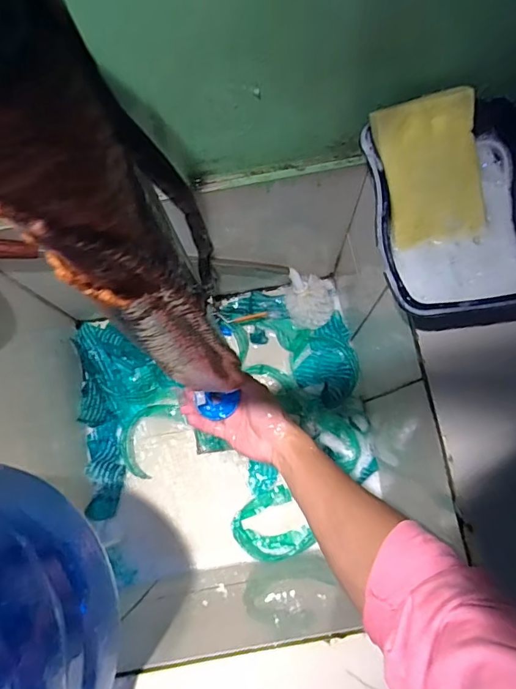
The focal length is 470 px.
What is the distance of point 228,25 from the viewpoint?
74.1cm

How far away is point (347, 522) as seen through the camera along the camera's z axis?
0.43m

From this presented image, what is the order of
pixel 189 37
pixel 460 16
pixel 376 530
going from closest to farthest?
pixel 376 530
pixel 460 16
pixel 189 37

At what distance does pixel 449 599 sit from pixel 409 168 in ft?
1.18

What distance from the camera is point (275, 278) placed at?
849 mm

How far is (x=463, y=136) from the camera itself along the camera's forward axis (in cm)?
43.2

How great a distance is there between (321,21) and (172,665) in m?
0.88

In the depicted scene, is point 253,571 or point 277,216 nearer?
point 253,571

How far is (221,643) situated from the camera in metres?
0.73

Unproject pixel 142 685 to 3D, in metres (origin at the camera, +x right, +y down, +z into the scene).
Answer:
(-0.105, 0.309, 0.425)

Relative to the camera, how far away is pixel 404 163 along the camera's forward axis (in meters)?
0.44

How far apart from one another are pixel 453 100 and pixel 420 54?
317 millimetres

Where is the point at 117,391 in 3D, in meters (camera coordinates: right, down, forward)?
(-0.246, 0.083, 0.819)

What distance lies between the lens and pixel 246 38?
75.2 cm

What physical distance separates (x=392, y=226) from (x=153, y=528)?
0.63 meters

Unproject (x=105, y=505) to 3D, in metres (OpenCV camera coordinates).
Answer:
(-0.260, 0.274, 0.797)

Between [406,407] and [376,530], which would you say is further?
[406,407]

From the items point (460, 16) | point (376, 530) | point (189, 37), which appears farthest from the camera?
point (189, 37)

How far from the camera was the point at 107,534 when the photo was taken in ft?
2.58

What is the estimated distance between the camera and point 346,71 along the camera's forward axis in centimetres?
73.5

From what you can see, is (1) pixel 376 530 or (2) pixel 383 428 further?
(2) pixel 383 428

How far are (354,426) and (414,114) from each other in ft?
1.71

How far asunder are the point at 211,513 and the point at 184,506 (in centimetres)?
5.0
